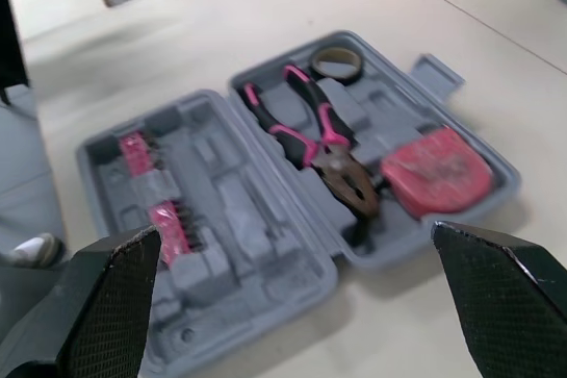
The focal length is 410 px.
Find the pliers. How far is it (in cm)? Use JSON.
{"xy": [340, 172], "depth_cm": 26.8}
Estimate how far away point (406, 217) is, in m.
0.255
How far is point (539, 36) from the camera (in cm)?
35.2
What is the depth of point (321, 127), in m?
0.294
